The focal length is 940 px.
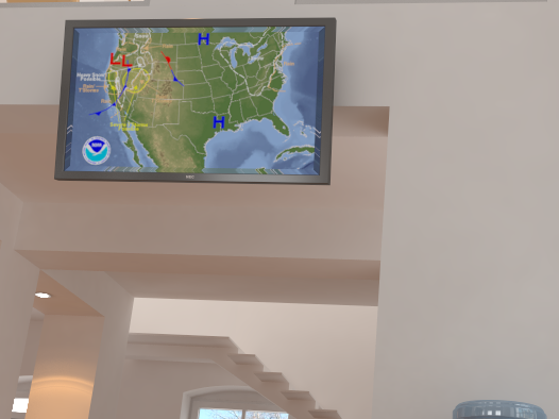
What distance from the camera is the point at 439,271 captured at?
4.30 meters

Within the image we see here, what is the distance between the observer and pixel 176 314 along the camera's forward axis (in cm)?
1132

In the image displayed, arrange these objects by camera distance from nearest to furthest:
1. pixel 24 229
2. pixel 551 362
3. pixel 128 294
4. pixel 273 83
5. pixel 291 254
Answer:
1. pixel 551 362
2. pixel 273 83
3. pixel 291 254
4. pixel 24 229
5. pixel 128 294

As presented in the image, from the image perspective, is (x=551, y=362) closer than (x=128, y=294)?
Yes

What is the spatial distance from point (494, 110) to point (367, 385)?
6.52 metres

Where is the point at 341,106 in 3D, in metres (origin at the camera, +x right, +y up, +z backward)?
(0.31, 0.51, -4.71)

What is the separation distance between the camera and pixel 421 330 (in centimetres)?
421

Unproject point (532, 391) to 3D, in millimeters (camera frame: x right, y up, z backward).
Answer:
(1096, -789, -4025)

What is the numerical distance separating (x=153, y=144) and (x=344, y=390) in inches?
256

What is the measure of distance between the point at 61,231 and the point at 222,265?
4.27ft

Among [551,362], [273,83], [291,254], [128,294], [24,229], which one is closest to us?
[551,362]

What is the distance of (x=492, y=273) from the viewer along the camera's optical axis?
4248 millimetres

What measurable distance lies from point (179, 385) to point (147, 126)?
6757 millimetres

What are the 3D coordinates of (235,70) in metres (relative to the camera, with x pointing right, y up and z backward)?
(-0.22, 0.68, -4.66)

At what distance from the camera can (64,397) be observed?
916cm

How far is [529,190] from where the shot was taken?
4.36m

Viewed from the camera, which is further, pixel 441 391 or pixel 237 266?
pixel 237 266

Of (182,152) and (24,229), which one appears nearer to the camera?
(182,152)

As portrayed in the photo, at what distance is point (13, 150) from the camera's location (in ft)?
22.0

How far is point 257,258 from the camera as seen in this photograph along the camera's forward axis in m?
7.18

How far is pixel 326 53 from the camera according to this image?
4.56 metres

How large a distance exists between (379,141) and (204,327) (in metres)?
5.73

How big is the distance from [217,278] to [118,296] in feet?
3.89
